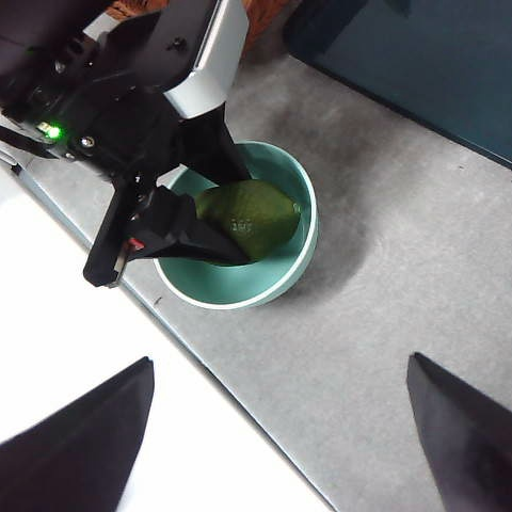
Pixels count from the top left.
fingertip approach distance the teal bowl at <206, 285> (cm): 20.5
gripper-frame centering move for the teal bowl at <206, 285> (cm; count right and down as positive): [-5.3, 7.1]
